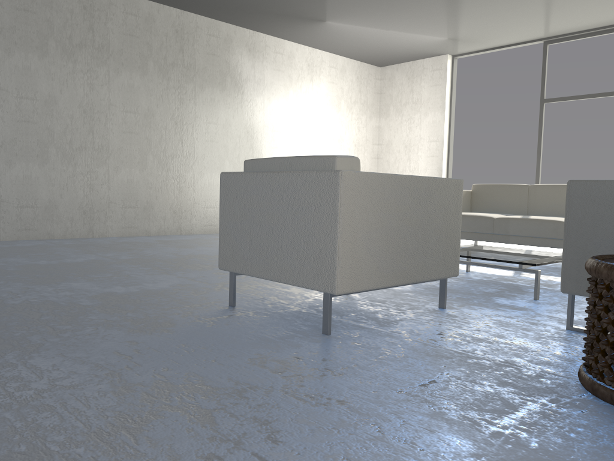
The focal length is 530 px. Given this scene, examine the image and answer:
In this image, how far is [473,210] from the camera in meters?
5.20

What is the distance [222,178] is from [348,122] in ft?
18.8

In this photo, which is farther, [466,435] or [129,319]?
[129,319]

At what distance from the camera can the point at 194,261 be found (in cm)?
383

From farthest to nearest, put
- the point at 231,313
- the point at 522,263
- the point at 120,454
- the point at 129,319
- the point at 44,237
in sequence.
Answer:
the point at 44,237 → the point at 522,263 → the point at 231,313 → the point at 129,319 → the point at 120,454

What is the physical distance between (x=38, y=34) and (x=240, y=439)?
16.5 feet

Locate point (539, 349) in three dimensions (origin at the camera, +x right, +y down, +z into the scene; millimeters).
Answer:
(798, 407, 1825)

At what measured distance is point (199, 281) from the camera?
2.98 m

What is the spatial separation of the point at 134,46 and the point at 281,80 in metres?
2.01

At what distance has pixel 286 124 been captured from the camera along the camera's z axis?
23.1 ft

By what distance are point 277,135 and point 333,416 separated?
236 inches

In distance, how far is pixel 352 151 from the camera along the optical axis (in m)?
7.95

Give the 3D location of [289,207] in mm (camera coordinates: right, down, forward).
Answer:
(-65, -86, 2028)

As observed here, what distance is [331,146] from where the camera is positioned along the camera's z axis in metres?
7.65

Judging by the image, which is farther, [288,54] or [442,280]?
[288,54]

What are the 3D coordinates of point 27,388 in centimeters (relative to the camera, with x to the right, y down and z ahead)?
(-70, 40, 133)

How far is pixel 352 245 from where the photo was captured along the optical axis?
189cm

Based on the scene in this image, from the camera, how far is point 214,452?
3.40 ft

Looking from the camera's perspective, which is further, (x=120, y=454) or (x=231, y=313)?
(x=231, y=313)

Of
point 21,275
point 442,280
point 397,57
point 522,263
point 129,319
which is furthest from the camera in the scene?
point 397,57

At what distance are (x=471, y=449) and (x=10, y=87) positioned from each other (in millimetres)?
5091

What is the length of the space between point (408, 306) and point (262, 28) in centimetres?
499

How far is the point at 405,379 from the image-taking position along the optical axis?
148 cm
